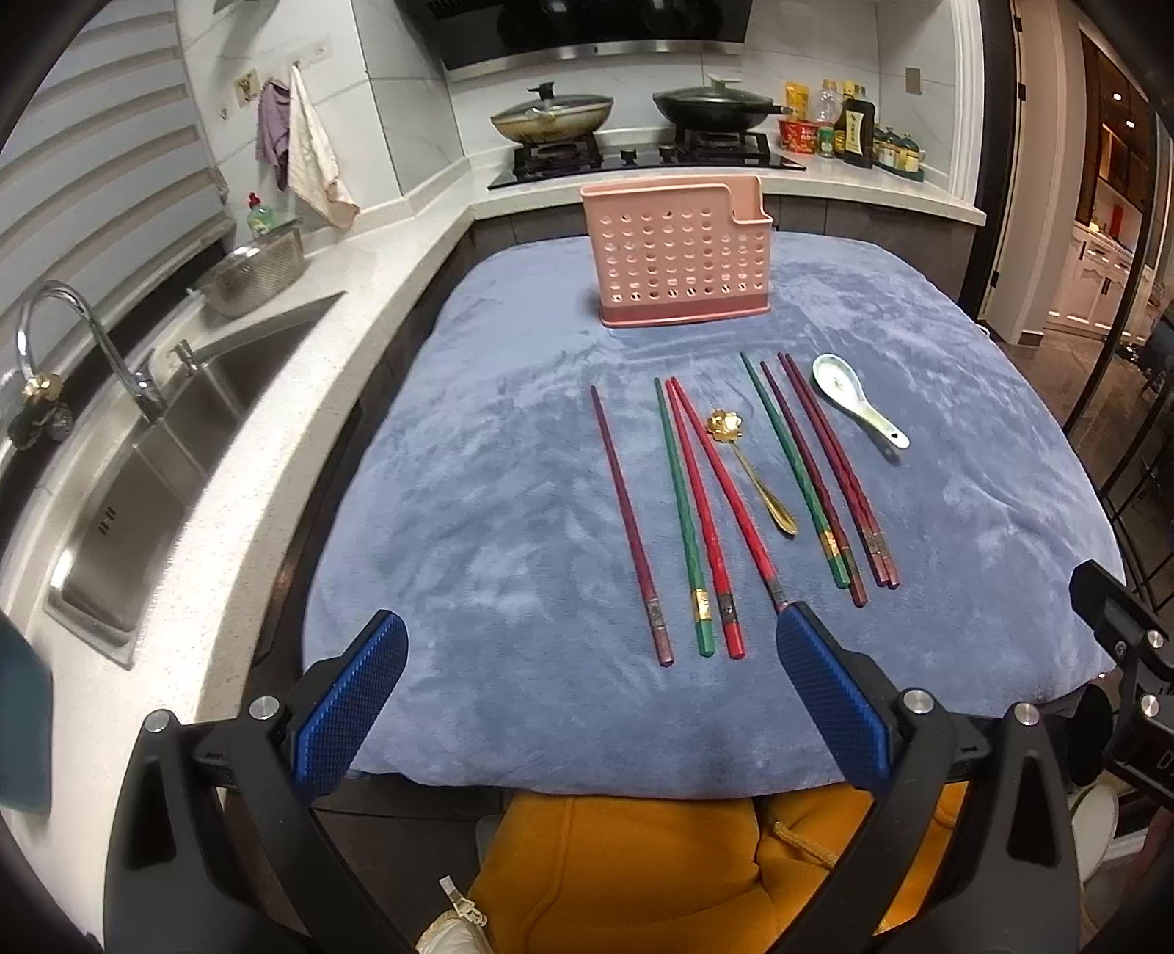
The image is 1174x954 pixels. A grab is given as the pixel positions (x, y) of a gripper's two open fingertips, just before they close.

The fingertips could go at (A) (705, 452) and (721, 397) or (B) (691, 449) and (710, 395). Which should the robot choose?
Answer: A

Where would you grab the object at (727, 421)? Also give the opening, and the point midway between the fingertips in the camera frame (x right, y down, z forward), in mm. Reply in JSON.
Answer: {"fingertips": [[718, 452], [723, 400]], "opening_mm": 59, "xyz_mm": [104, -40, 336]}

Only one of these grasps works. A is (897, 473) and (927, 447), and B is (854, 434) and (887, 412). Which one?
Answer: B

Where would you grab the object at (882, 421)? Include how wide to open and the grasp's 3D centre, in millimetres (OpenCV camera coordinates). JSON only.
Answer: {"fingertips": [[790, 385], [876, 384]], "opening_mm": 87, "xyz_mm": [216, -80, 345]}

